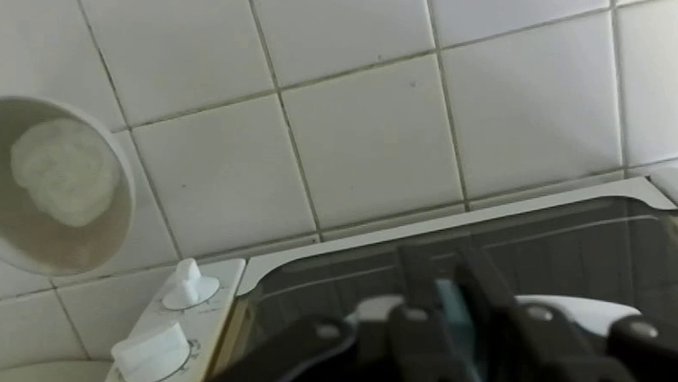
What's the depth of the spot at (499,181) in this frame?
0.450 m
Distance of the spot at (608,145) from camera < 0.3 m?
No
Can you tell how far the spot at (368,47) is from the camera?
0.421 m
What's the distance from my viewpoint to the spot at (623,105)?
0.425 m
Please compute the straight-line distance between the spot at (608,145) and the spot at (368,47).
0.179 m
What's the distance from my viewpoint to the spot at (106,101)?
0.444 m
